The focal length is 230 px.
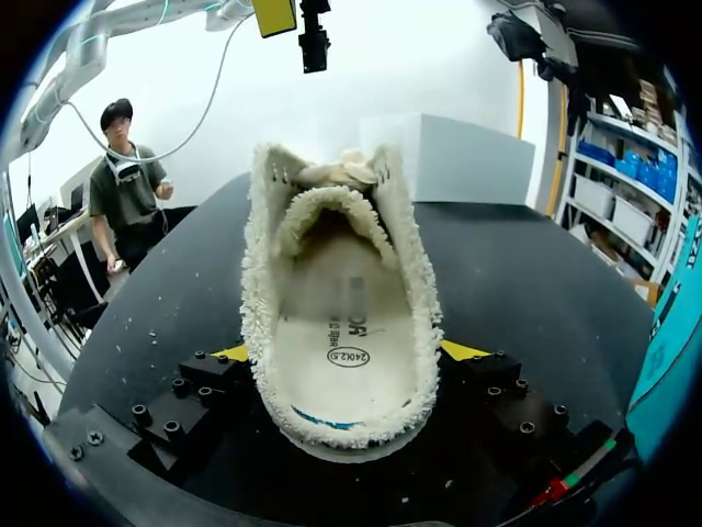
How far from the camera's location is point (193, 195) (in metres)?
1.318

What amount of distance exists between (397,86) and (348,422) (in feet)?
5.494

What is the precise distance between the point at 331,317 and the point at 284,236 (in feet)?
0.161

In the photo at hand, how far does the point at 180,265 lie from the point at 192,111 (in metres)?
1.543

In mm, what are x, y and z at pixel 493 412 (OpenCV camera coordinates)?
(44, 48, 51)

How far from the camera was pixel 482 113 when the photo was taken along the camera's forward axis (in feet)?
4.193

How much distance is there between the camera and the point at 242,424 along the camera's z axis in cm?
7.9

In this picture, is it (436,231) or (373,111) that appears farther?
(373,111)

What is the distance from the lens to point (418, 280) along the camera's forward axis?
8.5cm

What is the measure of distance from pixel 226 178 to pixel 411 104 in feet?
4.410

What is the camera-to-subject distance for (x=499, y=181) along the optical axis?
13.97 inches

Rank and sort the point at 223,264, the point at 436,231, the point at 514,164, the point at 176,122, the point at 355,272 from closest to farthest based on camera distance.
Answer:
the point at 355,272 → the point at 223,264 → the point at 436,231 → the point at 514,164 → the point at 176,122

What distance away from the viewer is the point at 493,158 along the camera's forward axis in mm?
327

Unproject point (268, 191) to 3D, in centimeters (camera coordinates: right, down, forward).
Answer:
(-4.0, -3.3, 10.0)

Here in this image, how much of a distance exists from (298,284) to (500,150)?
16.27 inches

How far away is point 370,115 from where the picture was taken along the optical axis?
50.74 inches

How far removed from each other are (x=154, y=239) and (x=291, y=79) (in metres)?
1.259

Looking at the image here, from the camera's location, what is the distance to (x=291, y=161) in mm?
134

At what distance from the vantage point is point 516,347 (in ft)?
0.377

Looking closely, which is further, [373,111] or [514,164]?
[373,111]

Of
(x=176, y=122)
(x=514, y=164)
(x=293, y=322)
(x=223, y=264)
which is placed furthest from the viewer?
(x=176, y=122)

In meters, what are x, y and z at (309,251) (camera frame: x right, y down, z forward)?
(-0.026, -0.005, 0.136)

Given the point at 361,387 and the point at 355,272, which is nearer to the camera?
the point at 361,387
